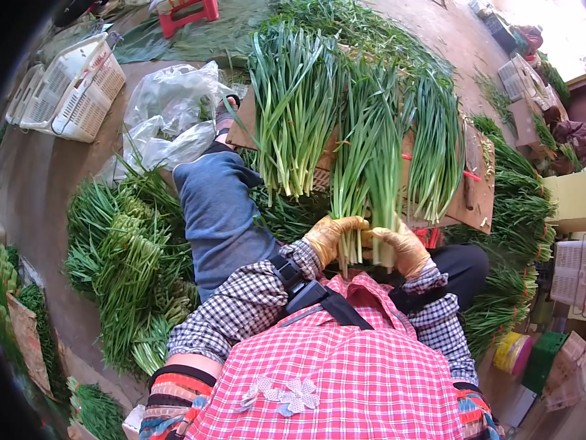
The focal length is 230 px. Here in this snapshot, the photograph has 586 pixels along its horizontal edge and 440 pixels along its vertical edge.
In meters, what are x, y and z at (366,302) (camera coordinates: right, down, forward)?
(0.117, 0.135, 0.335)

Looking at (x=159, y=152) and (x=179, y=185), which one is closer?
(x=179, y=185)

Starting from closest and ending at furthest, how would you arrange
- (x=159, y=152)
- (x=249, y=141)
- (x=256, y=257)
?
1. (x=256, y=257)
2. (x=249, y=141)
3. (x=159, y=152)

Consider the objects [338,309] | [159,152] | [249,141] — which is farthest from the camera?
[159,152]

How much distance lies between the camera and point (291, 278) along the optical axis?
0.337 meters

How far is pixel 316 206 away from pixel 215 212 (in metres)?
0.250

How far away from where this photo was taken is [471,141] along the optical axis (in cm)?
50.0

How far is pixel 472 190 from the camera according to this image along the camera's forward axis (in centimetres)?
46.6

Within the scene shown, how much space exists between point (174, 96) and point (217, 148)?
566mm

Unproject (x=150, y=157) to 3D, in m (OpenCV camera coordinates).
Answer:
(-0.485, -0.212, 0.625)

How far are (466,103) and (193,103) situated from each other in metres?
1.625

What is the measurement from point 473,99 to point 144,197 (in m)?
1.978

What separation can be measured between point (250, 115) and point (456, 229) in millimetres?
1030

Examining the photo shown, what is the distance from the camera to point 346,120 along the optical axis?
44.2cm

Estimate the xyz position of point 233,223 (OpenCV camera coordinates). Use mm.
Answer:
(-99, 5, 365)

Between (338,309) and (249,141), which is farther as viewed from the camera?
(249,141)

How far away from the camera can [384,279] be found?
2.180 feet

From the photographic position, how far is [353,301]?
35.3cm

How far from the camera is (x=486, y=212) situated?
506 millimetres

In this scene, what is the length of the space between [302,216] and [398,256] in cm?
28.0

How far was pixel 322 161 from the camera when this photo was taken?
0.443m

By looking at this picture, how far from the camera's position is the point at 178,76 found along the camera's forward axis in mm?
679

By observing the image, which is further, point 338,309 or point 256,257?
point 256,257
